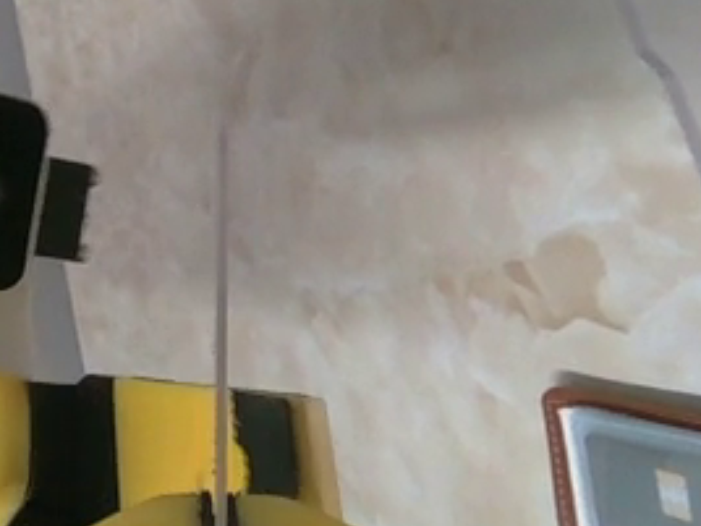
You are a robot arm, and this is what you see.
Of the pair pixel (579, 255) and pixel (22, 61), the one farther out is pixel (22, 61).
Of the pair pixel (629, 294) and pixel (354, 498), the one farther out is pixel (354, 498).
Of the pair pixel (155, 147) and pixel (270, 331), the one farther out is pixel (155, 147).
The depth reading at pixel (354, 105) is 35.8 centimetres.
